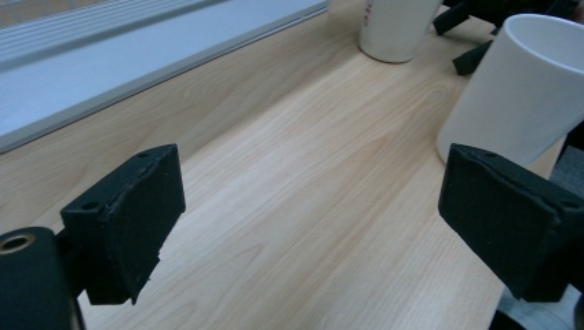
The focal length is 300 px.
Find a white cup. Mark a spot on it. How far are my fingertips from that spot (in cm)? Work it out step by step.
Where the fingertips would meet: pixel (318, 170), depth ~ 11.2 cm
White cup: pixel (395, 18), depth ~ 29.9 cm
Forward = object depth - fingertip depth = 29.9 - 11.2 = 18.7 cm
Right of the fingertips ~ 9.4 cm
Down from the fingertips ~ -15.0 cm
Straight-line distance = sqrt(forward**2 + right**2 + down**2) = sqrt(18.7**2 + 9.4**2 + (-15.0)**2) = 25.7 cm
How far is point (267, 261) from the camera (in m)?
0.18
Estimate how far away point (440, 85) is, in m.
0.32
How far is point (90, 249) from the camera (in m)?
0.07
